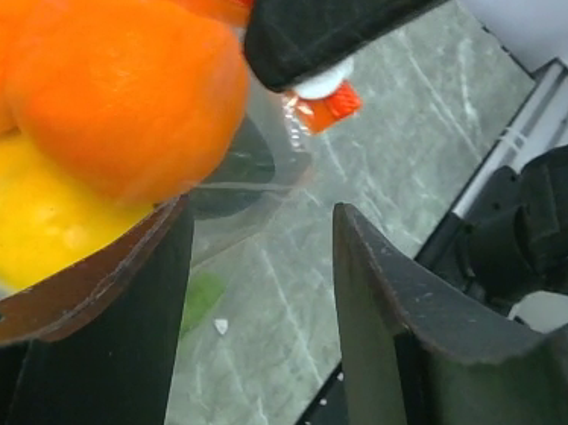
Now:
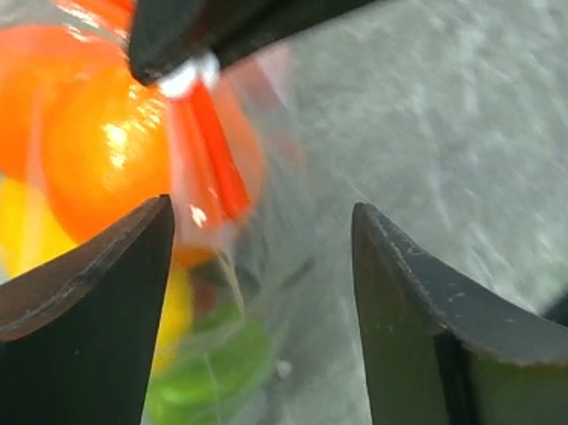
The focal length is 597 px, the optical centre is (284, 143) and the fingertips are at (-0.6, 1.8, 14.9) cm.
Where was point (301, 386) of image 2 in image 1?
[239, 339]
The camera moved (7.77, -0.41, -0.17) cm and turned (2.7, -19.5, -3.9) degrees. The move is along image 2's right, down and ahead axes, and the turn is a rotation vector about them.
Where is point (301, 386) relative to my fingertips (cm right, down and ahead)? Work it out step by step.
Match in image 1: (239, 339)
Lens distortion: small
Without the rotation = (239, 339) rotated by (-2.7, 19.5, 3.9) degrees = (432, 381)
Parallax in x = 432 − 301 = 131 px
Pixels from centre = 432 − 284 = 148 px
Depth = (focal length × move right − pixels from centre × move ahead) ÷ parallax = (597 × 7.77 − 148 × (-0.17)) ÷ 131 = (4638.69 − (-25.16)) ÷ 131 = 4663.85 ÷ 131 = 35.6 cm
Right of the camera = (x − centre x) × depth ÷ focal length = (301 − 284) × 35.6 ÷ 597 = 1.0 cm
Down from the camera = (y − centre y) × depth ÷ focal length = (386 − 143) × 35.6 ÷ 597 = 14.5 cm
From the fingertips = (right, down, depth) − fingertips = (1.0, 14.5, 35.6) − (-0.6, 1.8, 14.9) = (1.6, 12.7, 20.7) cm
Between the fingers? no
